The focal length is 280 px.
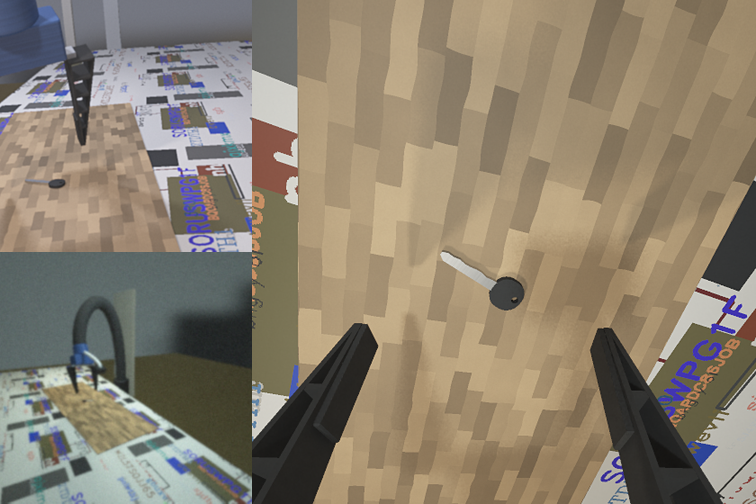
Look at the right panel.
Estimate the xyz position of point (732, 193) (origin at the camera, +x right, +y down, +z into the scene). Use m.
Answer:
(0.125, -0.032, 0.152)

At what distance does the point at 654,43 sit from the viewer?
0.123m

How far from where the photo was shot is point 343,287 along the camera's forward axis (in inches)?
5.84

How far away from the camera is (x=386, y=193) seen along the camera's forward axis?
0.438 feet

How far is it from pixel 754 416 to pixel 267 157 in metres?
0.374

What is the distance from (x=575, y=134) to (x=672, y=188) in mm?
61

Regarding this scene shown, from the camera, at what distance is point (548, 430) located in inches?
8.08

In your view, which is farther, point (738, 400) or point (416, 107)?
point (738, 400)

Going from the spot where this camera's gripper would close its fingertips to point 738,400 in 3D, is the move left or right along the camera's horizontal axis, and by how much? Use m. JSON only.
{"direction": "right", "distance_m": 0.194}

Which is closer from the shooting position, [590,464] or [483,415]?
[483,415]

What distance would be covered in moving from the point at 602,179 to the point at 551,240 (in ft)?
0.132

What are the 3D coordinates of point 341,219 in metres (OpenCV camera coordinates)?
(-0.079, -0.016, 0.136)

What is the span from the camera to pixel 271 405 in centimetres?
17.4

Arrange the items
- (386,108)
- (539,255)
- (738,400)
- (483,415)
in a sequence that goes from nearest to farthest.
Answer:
(386,108) < (539,255) < (483,415) < (738,400)

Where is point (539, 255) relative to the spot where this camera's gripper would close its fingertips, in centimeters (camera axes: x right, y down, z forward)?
(2.9, -3.4, 3.4)

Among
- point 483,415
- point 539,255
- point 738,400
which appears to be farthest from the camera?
point 738,400

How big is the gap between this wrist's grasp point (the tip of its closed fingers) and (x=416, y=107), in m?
0.104

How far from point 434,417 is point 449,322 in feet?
0.251

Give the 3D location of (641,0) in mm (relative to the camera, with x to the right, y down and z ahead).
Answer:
(57, -105, 116)

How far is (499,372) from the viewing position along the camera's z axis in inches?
7.10

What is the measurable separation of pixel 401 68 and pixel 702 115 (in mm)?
141

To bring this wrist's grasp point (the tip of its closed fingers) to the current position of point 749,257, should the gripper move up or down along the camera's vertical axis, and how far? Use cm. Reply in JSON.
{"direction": "up", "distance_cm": 3.3}

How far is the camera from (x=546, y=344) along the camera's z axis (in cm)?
17.6

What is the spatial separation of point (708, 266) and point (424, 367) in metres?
0.183

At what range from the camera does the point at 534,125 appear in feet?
0.425

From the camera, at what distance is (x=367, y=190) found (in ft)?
0.433
